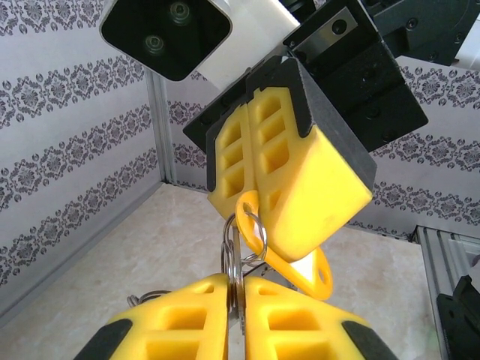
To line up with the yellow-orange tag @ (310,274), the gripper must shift right.
